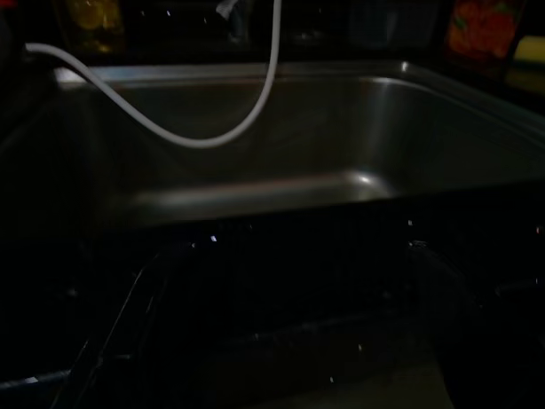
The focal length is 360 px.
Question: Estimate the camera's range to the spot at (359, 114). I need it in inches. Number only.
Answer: 23.2

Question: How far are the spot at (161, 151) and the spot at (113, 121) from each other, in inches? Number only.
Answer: 3.2

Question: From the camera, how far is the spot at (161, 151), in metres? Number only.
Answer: 0.537

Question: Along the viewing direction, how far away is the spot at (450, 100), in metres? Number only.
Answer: 0.483

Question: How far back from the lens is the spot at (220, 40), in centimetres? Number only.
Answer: 56.4

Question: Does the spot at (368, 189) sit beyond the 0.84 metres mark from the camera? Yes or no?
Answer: no

